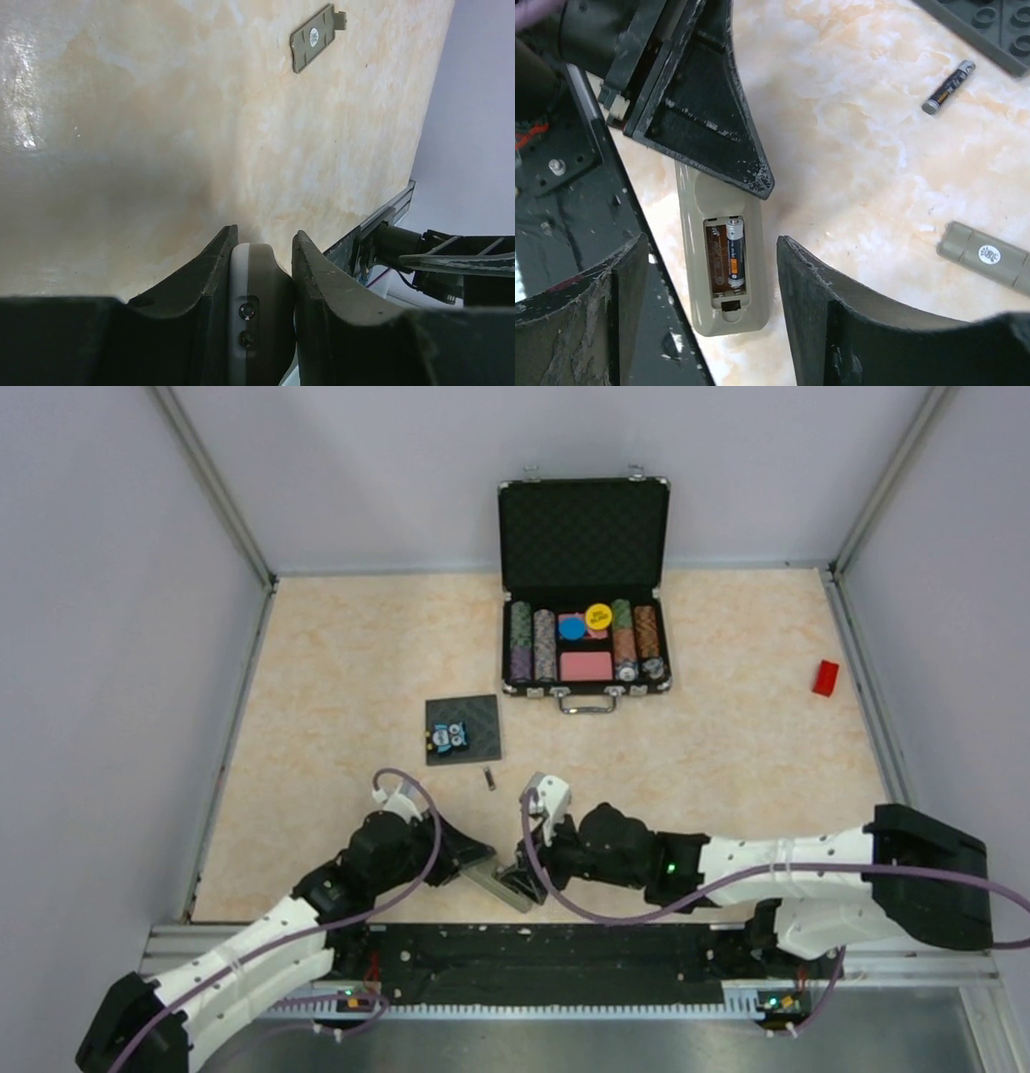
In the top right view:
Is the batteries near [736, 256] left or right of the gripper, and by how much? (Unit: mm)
13 millimetres right
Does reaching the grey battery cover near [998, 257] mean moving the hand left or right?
Right
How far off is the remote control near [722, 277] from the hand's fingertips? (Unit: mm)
69 millimetres
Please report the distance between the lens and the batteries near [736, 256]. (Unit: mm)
207 millimetres
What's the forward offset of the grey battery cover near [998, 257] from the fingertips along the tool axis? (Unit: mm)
22 millimetres
